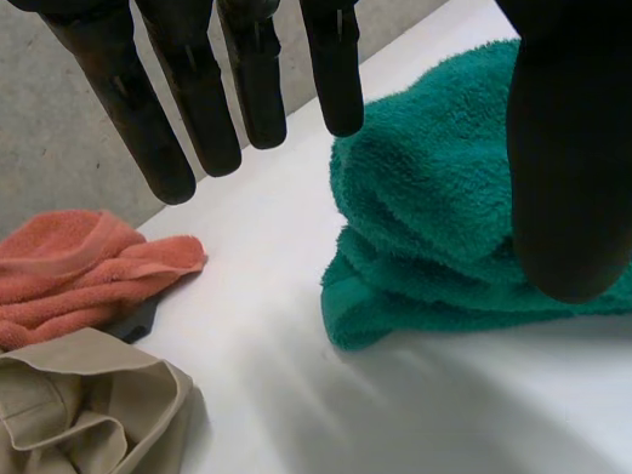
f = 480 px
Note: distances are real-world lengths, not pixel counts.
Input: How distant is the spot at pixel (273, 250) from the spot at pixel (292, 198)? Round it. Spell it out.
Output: nine centimetres
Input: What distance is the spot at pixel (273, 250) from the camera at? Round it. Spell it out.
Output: thirty-nine centimetres
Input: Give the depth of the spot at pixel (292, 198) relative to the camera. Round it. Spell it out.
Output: forty-six centimetres
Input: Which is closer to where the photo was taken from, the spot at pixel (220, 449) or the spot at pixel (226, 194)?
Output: the spot at pixel (220, 449)
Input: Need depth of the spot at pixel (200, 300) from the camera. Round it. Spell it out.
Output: thirty-nine centimetres
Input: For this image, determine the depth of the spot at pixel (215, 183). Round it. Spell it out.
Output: sixty-six centimetres
